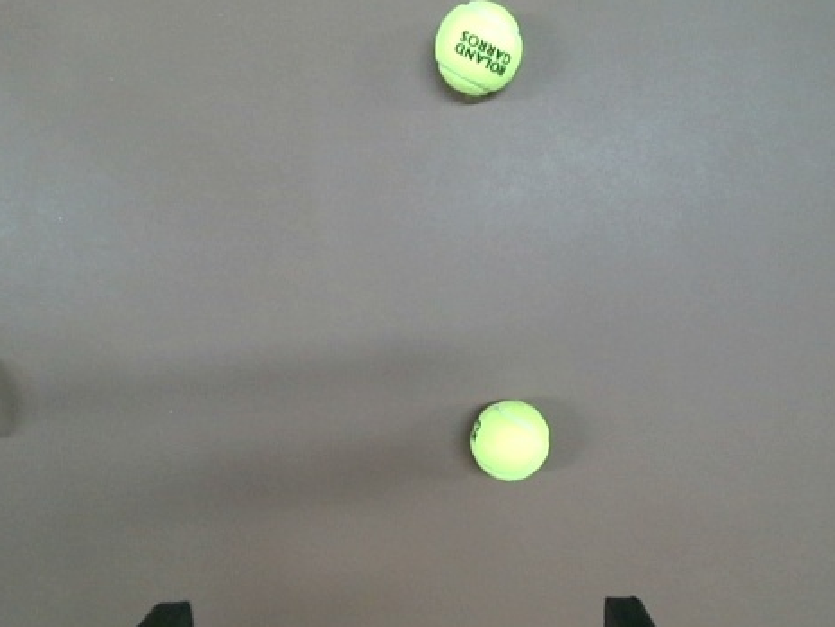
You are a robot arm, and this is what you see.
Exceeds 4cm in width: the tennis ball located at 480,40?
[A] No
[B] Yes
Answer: [B]
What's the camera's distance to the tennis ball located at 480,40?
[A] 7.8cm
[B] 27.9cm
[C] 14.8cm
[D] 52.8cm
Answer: [D]
